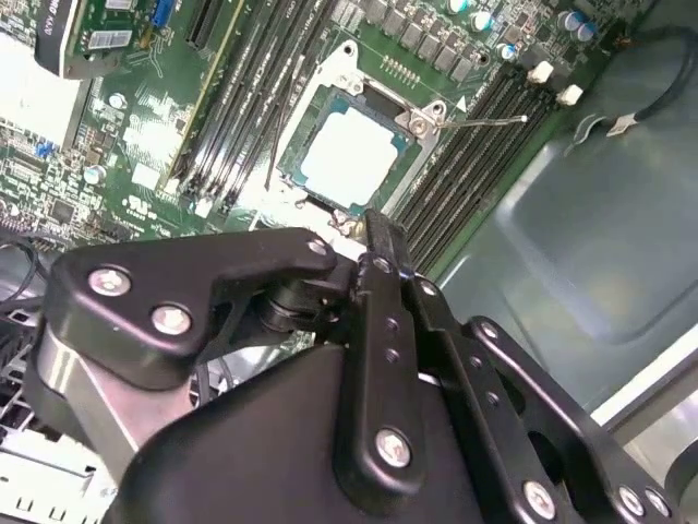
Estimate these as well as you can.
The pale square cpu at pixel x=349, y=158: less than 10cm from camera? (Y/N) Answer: N
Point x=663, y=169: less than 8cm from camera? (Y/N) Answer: N
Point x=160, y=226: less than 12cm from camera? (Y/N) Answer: N
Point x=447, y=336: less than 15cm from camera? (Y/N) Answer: Y
